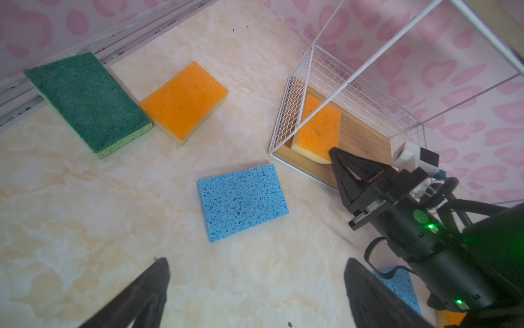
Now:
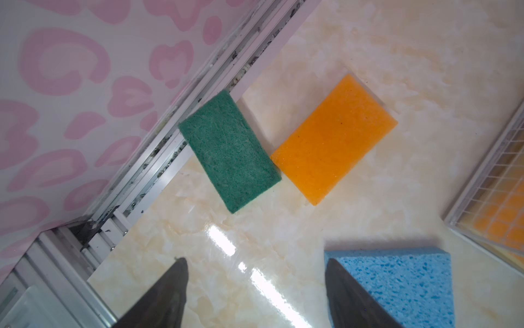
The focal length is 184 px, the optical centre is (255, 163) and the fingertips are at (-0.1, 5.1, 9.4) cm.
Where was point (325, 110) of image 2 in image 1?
[181, 77]
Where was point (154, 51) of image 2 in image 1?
out of view
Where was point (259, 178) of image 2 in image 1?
[127, 119]
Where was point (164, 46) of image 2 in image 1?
[15, 6]
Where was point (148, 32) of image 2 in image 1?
out of view
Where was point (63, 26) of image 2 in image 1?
out of view
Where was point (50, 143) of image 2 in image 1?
out of view
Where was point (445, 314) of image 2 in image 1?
[281, 202]
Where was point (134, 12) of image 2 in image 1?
out of view
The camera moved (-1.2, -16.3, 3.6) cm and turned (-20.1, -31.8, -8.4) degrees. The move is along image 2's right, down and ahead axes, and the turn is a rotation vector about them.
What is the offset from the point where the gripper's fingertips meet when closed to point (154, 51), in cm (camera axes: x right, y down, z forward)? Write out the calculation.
In image 1: out of view, so can't triangulate
Estimated depth ≈ 20.1 cm
Right of the camera ≈ -11.0 cm
Down from the camera ≈ -11.5 cm
From the fingertips = (right, down, depth) − fingertips = (-11.0, -11.5, 20.1) − (-0.1, 5.1, 9.4) = (-10.9, -16.6, 10.7) cm
Is that point where the fingertips would close? no
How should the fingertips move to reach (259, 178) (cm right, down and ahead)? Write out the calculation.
In image 1: (127, 119)
Lens distortion: small
With the camera's turn undone = (127, 119) rotated by (20.1, 31.8, 8.4) degrees = (249, 45)
Shift in y = 45 − 178 = -133 px
Pixels from centre = 45 − 163 = -118 px
Depth = (focal length × move down − pixels from centre × move ahead) ÷ shift = (184 × (-16.3) − (-118) × 3.6) ÷ (-133) = (-2999.2 − (-424.8)) ÷ (-133) = -2574.4 ÷ (-133) = 19.4 cm
Right of the camera ≈ 0.4 cm
Down from the camera ≈ 1.4 cm
From the fingertips = (right, down, depth) − fingertips = (0.4, 1.4, 19.4) − (-0.1, 5.1, 9.4) = (0.5, -3.7, 10.0) cm
Is that point where the fingertips would close? no
